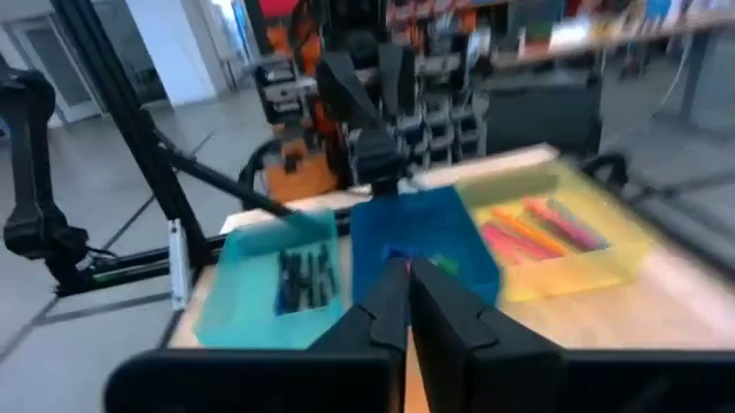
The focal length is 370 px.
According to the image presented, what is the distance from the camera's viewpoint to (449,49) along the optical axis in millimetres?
320

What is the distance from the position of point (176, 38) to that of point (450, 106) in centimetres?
427.7

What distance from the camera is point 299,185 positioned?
2258 mm

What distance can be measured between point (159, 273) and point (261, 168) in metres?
1.77

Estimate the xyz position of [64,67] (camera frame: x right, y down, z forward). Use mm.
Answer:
(-3837, -1789, 4642)

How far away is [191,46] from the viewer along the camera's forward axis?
189.64 inches

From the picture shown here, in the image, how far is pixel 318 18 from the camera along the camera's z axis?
0.33 metres

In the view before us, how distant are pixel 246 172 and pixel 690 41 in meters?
3.03

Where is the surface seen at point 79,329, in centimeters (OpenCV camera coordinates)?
(-153.0, 63.9, 194.6)

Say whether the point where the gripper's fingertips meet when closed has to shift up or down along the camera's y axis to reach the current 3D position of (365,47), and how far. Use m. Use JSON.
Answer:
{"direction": "up", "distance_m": 0.152}

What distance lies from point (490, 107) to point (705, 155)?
1.41 metres

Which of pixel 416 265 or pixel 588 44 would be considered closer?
pixel 416 265

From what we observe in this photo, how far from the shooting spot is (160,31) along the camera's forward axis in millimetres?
4705

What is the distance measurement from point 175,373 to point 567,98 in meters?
2.08

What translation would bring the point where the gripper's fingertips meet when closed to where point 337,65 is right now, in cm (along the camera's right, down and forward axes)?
(-3.6, -13.1, 18.4)

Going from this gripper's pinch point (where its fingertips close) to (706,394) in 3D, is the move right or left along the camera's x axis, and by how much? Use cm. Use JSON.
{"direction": "right", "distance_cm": 2.2}

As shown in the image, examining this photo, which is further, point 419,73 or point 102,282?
point 102,282

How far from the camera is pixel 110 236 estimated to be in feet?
8.73

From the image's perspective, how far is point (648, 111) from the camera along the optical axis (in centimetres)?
291.7

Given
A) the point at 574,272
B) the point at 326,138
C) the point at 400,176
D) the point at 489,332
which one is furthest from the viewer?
the point at 326,138

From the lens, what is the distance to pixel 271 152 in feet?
7.57

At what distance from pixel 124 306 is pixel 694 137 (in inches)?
144.13

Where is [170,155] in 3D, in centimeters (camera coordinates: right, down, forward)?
(-31.1, -8.4, 57.9)

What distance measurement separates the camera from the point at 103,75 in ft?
1.68

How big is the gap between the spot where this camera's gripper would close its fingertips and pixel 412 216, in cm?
55.1

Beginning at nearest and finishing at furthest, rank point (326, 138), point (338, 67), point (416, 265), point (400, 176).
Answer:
1. point (416, 265)
2. point (338, 67)
3. point (400, 176)
4. point (326, 138)

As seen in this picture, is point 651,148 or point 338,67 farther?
point 651,148
